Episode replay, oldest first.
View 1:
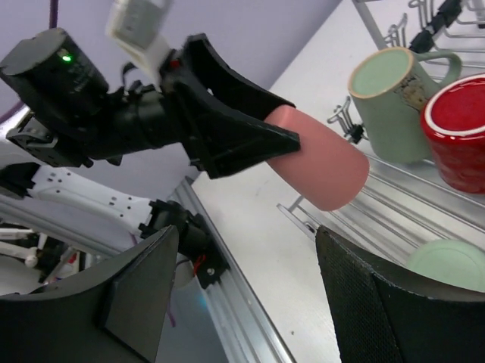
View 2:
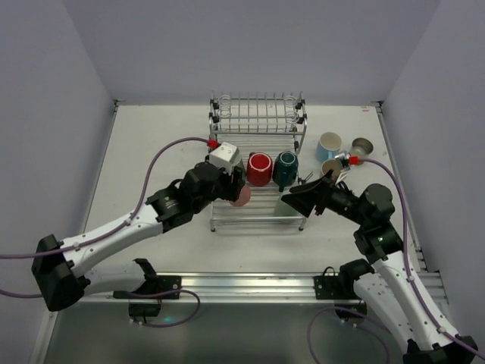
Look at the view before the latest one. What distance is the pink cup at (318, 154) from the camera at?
about 26.5 cm
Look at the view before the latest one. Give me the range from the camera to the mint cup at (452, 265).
about 19.0 cm
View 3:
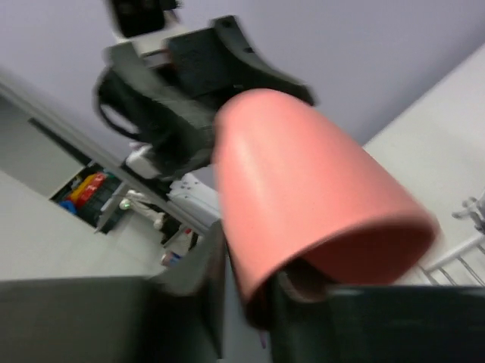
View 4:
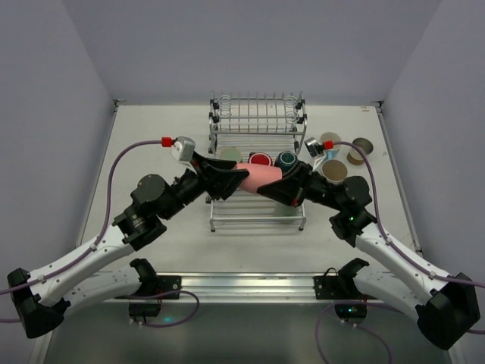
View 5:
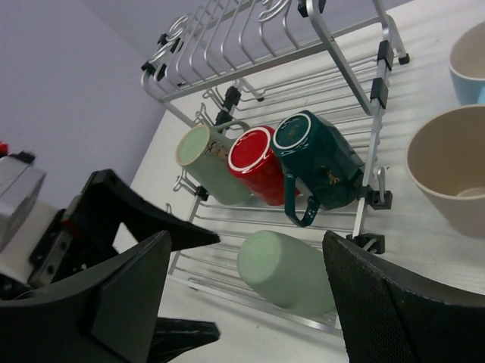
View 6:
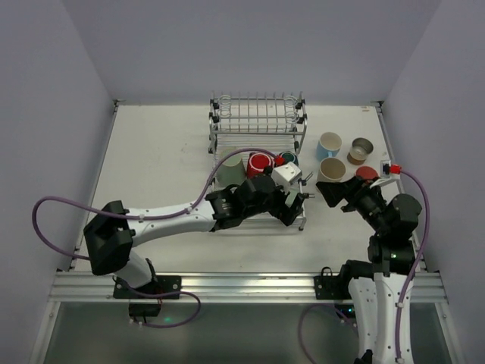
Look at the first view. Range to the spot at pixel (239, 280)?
about 52.4 cm
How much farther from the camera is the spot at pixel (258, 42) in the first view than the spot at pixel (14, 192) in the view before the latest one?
64.0 cm
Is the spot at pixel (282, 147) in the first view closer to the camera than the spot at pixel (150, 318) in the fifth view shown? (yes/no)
no
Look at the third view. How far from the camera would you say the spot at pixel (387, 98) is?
about 72.1 cm
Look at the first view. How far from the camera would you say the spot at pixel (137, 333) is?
about 9.4 cm
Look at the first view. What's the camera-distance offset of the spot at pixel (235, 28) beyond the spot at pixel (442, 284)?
about 68.2 cm
